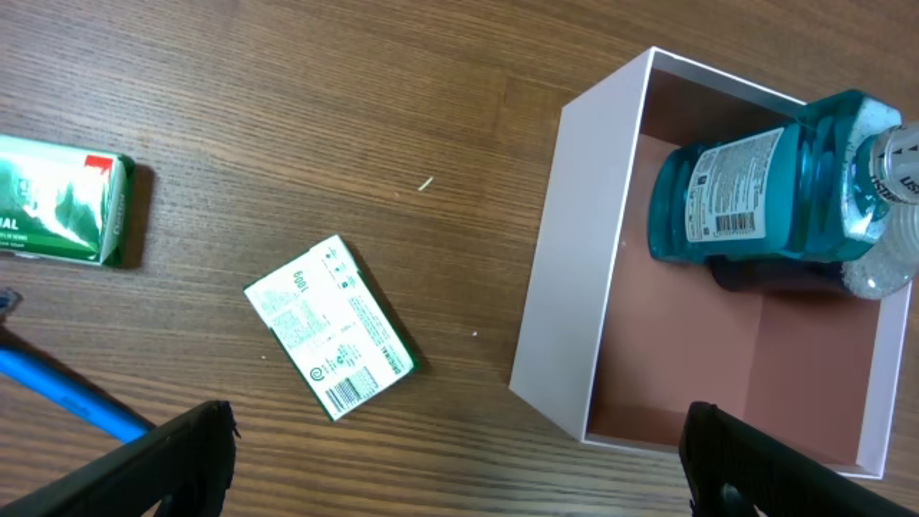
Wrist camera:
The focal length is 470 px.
Is the green packet at (65, 184) located on the left relative to the gripper in this image? (Y/N)
Y

How far does the hand need to go straight ahead to be even with the green packet at (65, 184)? In millimetres, please. Tell me briefly.
Looks like 140 mm.

Operator question: how far should I jog the arm left/right and up/down to center on the bottle at (786, 193)? In millimetres, please. Tell me briefly.
Slide 157 mm to the right and 3 mm up.

